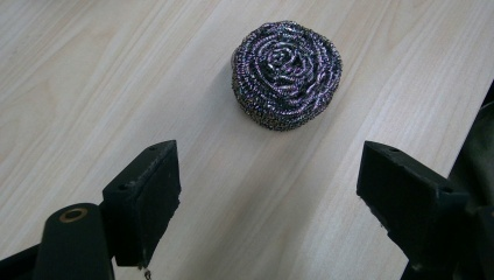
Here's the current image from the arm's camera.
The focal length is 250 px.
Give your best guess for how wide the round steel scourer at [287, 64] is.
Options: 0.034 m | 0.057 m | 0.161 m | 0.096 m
0.057 m
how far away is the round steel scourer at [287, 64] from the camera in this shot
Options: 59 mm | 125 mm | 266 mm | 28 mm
125 mm
